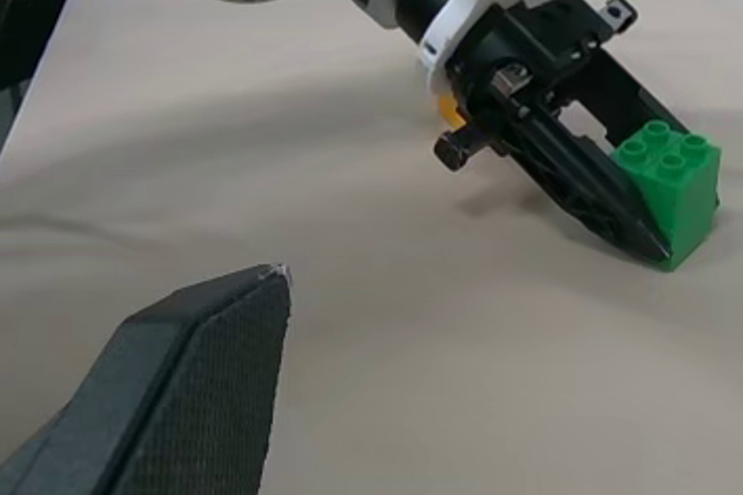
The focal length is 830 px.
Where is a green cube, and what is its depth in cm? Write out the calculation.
Location: (672, 164)
Opposite edges: (653, 123), (704, 238)
Apparent span = √((704 - 653)² + (238 - 123)²) = 126 px
Physical span ≈ 4.6 cm
Depth = focal length · physical span / apparent span = 830 · 4.6 / 126 = 30.3 cm
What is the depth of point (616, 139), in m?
0.329
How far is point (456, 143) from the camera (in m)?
0.299
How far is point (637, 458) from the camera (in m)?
0.226
